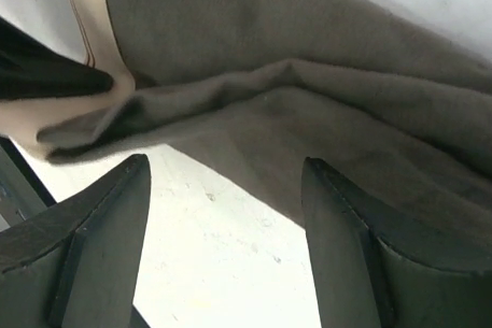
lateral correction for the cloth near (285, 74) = right
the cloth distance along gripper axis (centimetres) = 2
